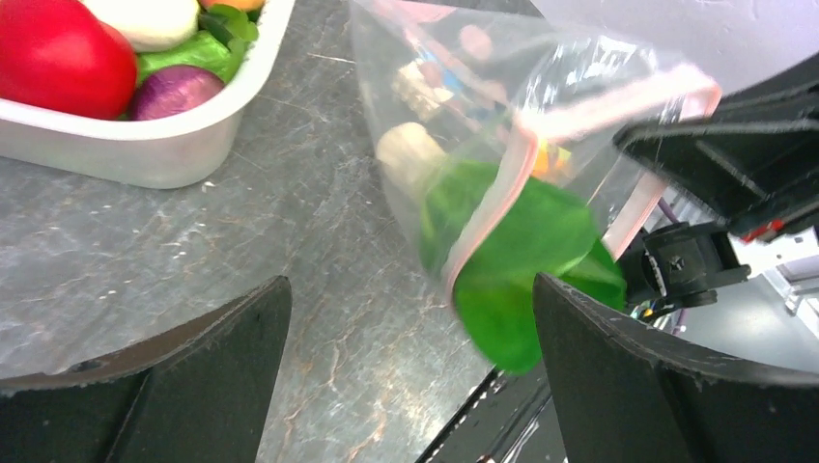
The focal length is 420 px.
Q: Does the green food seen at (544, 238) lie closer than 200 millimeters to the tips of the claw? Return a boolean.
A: True
